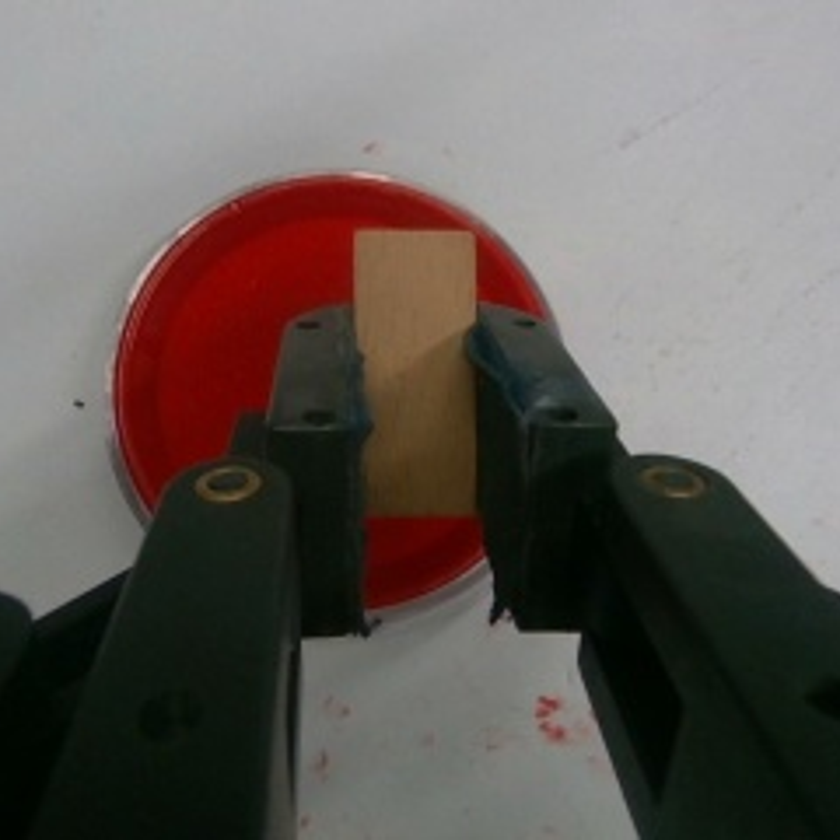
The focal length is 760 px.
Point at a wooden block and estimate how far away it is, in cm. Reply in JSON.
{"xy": [414, 264], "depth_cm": 9.9}
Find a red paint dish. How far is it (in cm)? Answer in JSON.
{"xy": [250, 271], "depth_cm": 13.2}
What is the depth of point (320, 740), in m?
0.13
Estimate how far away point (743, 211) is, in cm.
15.4
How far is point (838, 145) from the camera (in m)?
0.16
